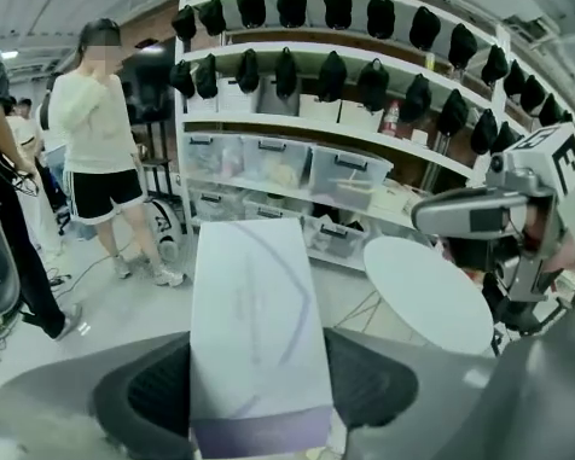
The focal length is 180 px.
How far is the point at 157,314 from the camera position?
0.85 m

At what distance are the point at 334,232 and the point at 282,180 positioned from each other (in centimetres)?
46.5

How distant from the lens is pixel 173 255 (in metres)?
1.22

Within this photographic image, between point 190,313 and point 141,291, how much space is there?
399mm

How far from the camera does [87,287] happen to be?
79.8cm

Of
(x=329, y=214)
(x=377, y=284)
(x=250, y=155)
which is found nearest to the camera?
(x=377, y=284)

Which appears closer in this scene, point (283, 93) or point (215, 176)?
point (283, 93)

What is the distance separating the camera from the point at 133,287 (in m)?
0.94

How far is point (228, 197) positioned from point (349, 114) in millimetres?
953

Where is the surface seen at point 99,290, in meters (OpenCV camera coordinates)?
(-1.287, 0.419, 0.824)

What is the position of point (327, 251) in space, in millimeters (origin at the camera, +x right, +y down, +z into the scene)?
(293, 155, 1317)

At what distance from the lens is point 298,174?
1.11 metres

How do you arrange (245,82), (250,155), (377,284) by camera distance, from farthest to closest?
(250,155) > (245,82) > (377,284)

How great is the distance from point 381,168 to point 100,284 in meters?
1.93

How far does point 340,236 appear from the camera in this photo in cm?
115.5

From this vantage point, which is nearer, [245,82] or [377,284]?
[377,284]

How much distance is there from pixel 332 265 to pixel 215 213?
3.556ft

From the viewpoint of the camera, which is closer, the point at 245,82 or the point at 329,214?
the point at 245,82

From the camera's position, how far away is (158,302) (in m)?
0.92

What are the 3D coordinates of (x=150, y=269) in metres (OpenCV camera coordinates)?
(-1.015, 0.297, 1.105)

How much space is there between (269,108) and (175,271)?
1215mm

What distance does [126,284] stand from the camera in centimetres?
94.1

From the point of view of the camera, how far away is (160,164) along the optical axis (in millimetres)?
1497
